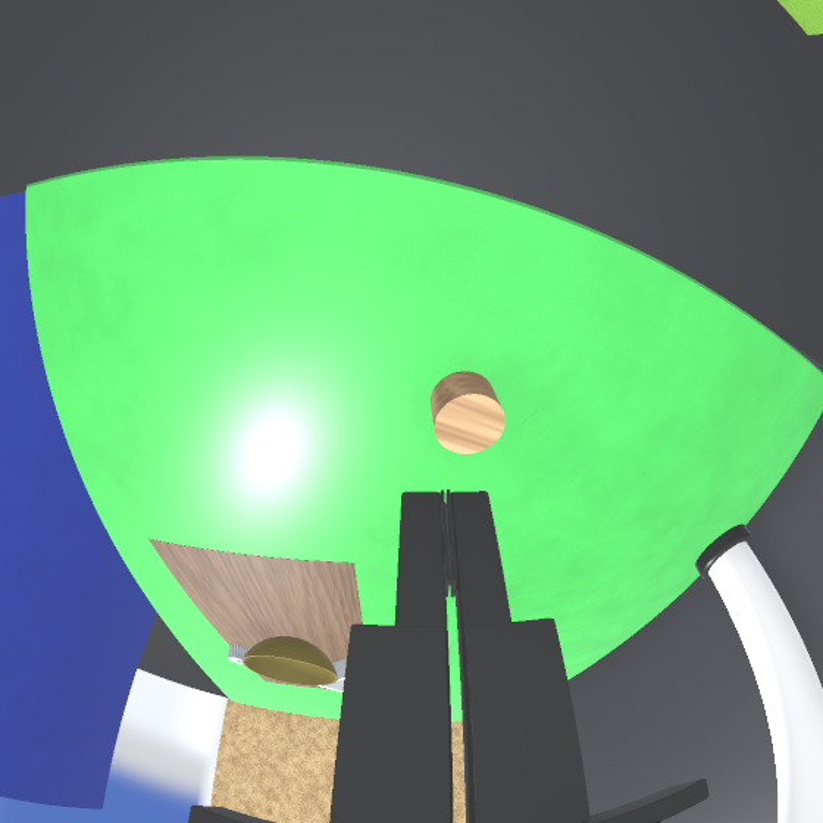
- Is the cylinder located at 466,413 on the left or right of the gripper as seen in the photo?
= right
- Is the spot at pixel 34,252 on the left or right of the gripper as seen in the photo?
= left
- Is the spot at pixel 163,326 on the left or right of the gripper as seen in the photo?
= left
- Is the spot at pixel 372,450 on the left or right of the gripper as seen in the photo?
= left
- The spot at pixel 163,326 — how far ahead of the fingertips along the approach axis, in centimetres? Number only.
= 7.6
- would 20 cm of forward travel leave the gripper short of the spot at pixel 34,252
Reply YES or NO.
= NO
